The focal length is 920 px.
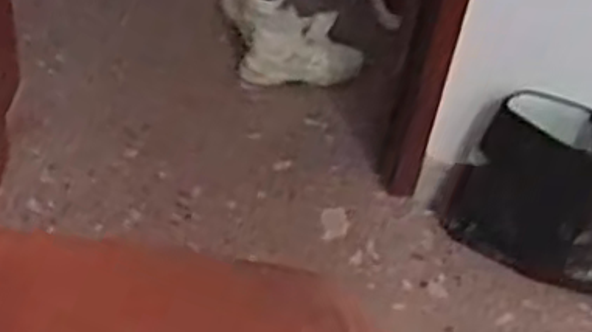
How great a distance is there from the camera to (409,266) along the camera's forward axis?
1571 mm

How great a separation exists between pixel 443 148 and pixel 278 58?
0.464 m

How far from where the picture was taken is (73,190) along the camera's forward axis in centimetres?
165.1

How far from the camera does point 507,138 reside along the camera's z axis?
1.479 metres

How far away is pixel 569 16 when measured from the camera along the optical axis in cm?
134.7

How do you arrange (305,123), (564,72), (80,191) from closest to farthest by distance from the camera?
1. (564,72)
2. (80,191)
3. (305,123)

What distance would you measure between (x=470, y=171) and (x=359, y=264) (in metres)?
0.245

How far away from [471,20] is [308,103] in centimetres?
55.3

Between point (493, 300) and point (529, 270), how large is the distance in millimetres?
86

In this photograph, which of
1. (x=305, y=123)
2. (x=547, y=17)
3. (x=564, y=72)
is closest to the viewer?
(x=547, y=17)

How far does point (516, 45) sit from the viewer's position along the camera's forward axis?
1401 mm

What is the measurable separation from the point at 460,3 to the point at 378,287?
495 millimetres

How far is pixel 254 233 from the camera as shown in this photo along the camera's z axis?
5.296 feet

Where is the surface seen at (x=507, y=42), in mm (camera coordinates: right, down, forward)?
(308, -180, 1393)

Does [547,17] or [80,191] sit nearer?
[547,17]

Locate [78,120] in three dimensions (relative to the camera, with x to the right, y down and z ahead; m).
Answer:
(-0.405, -0.086, 1.695)

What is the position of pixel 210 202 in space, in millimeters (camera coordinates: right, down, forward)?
(-154, 66, 1647)

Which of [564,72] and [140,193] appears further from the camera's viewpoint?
[140,193]

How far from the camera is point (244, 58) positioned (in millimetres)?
1898

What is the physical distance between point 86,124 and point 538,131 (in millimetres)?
799

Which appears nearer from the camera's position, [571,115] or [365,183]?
[571,115]

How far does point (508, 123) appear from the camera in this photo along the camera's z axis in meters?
1.476

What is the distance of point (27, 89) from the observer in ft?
5.456
